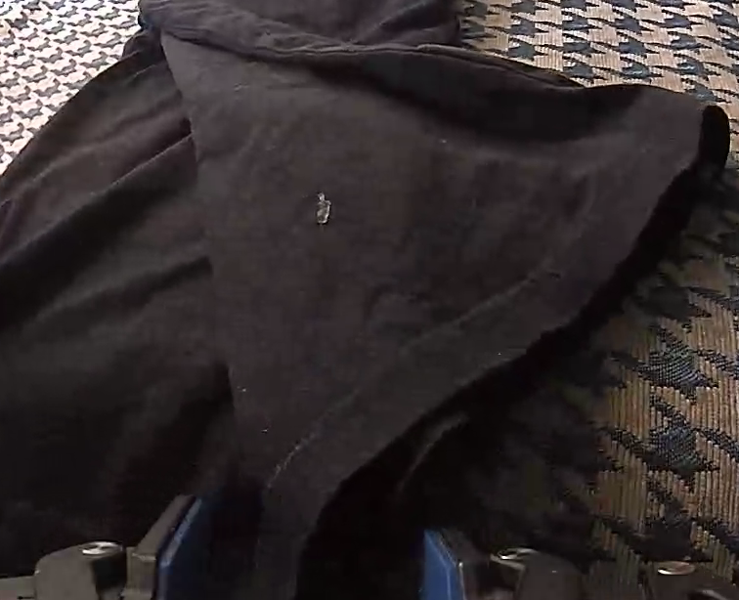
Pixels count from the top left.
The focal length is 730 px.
How far is point (654, 251) from where the picture was taken in cm?
20.1

Is a black T-shirt visible? (Y/N)
Y

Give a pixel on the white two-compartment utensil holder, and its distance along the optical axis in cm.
no white two-compartment utensil holder in view

In the actual world, point (189, 119) is how far from point (597, 63) in cm?
17.3

